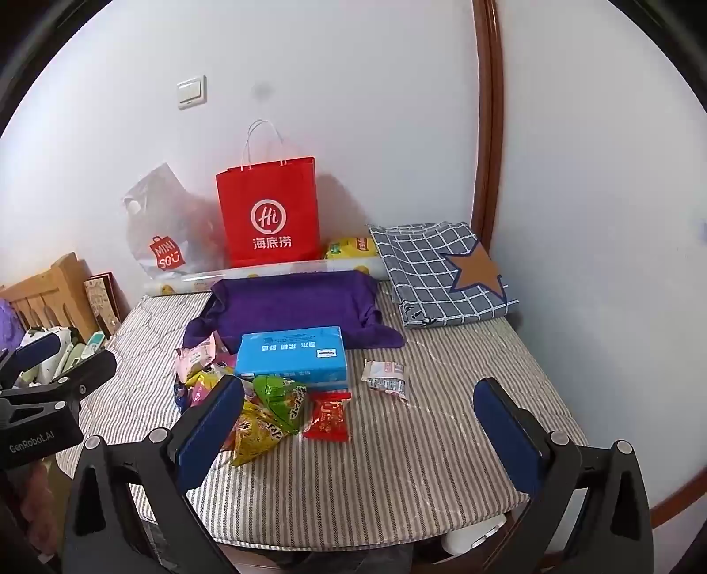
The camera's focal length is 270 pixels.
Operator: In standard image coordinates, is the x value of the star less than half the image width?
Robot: no
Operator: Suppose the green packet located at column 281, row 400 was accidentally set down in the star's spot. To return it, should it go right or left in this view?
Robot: left
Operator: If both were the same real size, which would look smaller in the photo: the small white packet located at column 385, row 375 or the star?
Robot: the star
